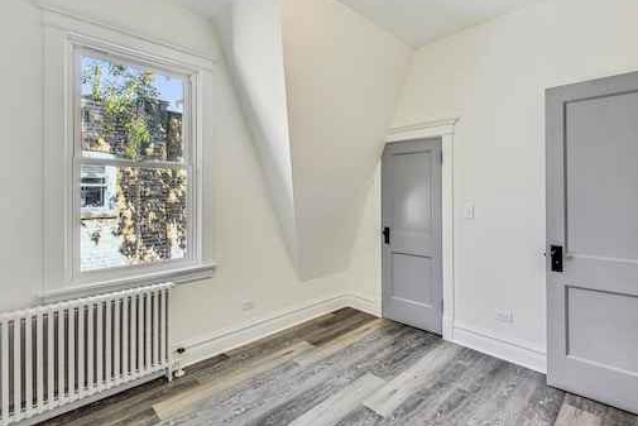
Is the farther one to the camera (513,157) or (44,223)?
(513,157)

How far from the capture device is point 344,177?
3136 mm

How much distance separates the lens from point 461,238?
110 inches

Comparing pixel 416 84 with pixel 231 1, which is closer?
pixel 231 1

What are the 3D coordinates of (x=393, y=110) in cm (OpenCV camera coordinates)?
(75, -104, 319)

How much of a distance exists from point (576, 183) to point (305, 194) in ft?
6.50

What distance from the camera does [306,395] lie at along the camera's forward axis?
88.0 inches

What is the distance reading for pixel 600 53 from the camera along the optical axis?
78.4 inches

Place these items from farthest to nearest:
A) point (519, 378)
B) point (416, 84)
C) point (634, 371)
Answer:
point (416, 84), point (519, 378), point (634, 371)

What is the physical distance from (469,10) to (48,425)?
3835 millimetres

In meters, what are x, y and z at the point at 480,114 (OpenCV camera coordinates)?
(1.34, -0.82, 2.59)

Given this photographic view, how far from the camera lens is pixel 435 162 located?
2.94 meters

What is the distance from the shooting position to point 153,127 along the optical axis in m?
2.43

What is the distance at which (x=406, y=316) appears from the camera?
3275mm

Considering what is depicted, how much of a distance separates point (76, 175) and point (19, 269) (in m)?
0.60

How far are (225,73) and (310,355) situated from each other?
2407 millimetres

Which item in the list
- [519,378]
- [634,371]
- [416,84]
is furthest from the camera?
[416,84]

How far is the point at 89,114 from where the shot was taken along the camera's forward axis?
214 cm

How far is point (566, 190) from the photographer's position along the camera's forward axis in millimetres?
2098

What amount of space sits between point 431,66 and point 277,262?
91.9 inches

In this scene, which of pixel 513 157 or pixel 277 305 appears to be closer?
pixel 513 157

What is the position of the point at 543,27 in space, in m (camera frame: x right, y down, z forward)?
(1.63, -1.34, 2.21)

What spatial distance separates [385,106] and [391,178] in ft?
2.37
